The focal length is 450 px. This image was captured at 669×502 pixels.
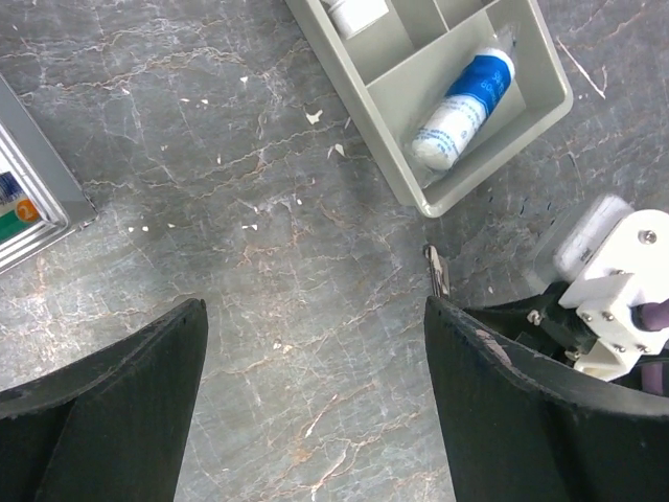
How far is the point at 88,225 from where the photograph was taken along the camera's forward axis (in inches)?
9.09

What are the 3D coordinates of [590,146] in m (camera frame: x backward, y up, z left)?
(-0.371, 0.084, -0.207)

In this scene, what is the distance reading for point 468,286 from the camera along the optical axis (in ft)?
1.099

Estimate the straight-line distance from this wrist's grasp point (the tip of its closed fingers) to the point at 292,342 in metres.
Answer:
0.141

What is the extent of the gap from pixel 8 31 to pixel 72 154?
62 millimetres

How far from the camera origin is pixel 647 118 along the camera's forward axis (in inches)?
15.56

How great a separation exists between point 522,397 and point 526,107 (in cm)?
31.1

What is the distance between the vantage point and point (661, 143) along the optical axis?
405 mm

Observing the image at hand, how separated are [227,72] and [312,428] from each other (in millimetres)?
225

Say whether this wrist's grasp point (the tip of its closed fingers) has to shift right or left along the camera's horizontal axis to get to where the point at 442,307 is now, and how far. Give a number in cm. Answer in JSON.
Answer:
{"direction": "right", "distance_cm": 3.8}

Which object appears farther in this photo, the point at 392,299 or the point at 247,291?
the point at 392,299

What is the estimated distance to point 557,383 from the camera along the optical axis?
0.080 metres

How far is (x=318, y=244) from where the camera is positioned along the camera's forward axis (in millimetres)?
284

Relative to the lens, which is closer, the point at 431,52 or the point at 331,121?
the point at 331,121

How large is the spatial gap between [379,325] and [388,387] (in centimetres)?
4.5

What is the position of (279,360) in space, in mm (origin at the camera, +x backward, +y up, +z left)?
(-281, -68, 35)

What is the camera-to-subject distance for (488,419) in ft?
0.306

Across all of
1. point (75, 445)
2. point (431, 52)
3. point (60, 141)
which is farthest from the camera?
point (431, 52)

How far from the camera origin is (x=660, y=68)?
39.6cm

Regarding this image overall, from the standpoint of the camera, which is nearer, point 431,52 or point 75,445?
point 75,445

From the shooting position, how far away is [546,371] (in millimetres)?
86

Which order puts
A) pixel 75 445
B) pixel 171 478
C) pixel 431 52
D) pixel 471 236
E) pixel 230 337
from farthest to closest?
pixel 471 236
pixel 431 52
pixel 230 337
pixel 171 478
pixel 75 445

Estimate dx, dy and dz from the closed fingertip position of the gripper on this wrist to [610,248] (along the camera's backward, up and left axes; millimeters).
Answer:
(-15, 20, -106)

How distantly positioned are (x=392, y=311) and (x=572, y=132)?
20.7 cm

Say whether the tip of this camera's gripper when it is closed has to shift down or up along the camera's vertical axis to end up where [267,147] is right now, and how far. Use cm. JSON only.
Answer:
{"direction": "up", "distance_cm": 8.0}

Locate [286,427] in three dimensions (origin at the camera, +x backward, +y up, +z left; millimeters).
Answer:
(-287, -113, 31)

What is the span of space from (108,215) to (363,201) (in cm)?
15.1
